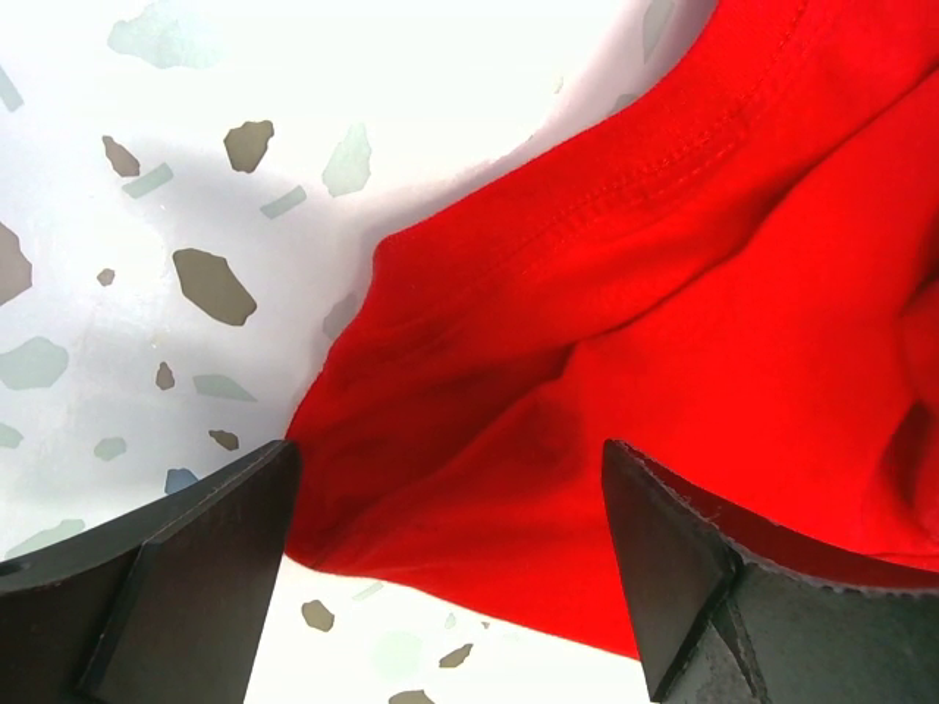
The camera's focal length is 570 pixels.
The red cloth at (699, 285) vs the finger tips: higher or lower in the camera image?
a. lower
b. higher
b
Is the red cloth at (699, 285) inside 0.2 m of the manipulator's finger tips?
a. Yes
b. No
a
